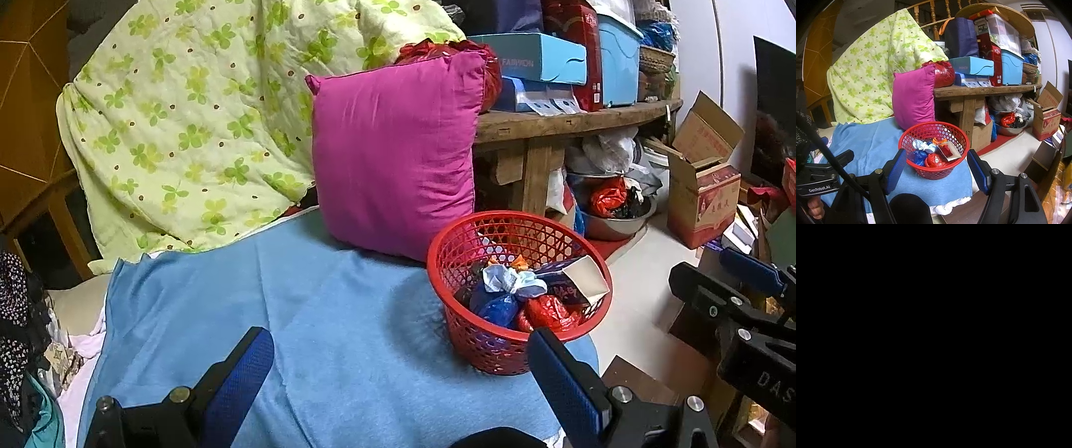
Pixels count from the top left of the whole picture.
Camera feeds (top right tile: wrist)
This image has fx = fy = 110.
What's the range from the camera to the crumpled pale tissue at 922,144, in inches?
13.0 in, roughly.
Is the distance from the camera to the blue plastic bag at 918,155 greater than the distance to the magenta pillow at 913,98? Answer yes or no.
no
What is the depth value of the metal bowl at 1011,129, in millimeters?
Roughly 1008 mm from the viewpoint.
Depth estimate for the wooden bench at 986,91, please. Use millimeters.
606 mm or so.
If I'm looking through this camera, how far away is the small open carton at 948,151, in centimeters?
That's 29.8 cm.
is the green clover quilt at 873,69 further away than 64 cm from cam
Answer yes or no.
yes
